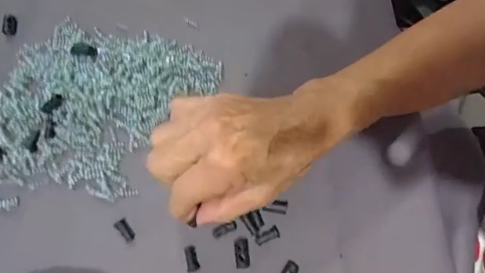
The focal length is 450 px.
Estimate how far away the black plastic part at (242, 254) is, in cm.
30.9
